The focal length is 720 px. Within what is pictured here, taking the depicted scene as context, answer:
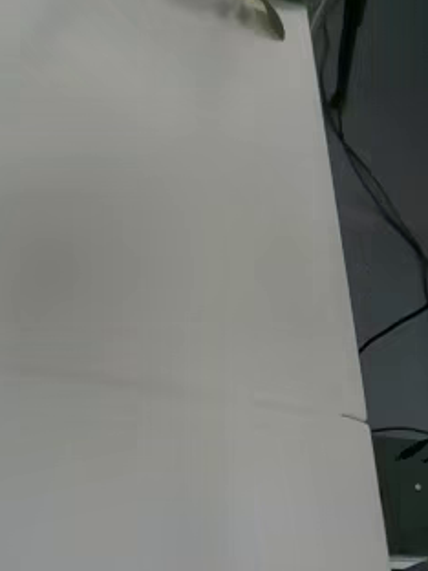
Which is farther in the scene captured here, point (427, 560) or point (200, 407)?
point (427, 560)

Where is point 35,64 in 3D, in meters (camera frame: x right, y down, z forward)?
(-0.113, -0.140, 0.441)

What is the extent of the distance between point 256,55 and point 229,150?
112 millimetres

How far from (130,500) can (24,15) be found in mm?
323

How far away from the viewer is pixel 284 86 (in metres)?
0.514

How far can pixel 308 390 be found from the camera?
0.376m

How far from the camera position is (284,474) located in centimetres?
34.6

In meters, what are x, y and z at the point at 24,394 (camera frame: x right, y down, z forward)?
(-0.084, 0.047, 0.325)

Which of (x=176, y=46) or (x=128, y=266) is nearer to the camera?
(x=128, y=266)

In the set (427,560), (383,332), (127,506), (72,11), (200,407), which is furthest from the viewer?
(383,332)

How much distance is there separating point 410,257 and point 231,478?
1323mm

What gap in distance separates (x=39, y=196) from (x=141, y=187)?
6.0cm

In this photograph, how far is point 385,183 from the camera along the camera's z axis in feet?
5.543

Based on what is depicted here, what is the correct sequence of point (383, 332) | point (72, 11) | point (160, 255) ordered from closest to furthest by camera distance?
point (160, 255) → point (72, 11) → point (383, 332)

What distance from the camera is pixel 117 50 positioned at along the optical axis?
0.475 metres

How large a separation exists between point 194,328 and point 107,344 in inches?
1.86

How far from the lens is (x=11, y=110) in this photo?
1.357 ft

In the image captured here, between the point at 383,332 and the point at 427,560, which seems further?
the point at 383,332

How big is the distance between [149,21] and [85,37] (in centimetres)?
5.8

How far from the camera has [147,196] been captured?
412mm

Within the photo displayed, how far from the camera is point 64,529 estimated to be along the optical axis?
0.300 m

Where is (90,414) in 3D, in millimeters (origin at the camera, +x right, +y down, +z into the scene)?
(-55, 57, 330)

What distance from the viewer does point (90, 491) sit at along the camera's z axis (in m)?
0.312
